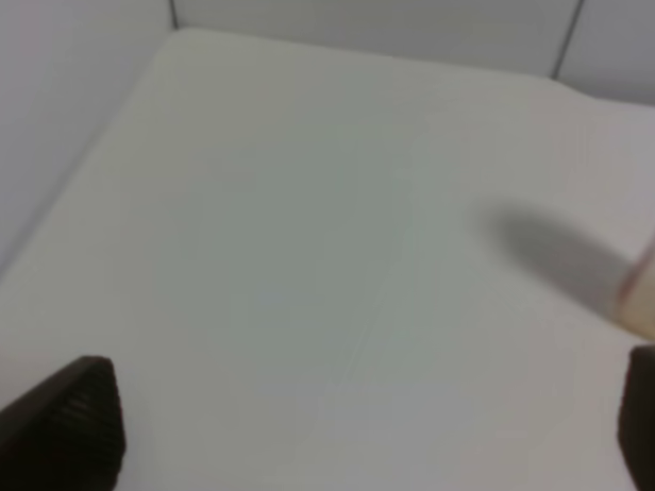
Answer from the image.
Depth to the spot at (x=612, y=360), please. roughly 44.0 cm
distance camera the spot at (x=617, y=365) roughly 43.8 cm
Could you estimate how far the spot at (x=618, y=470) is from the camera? roughly 38.7 cm
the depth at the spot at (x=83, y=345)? roughly 43.8 cm
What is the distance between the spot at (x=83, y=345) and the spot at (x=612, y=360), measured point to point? roughly 35.8 cm
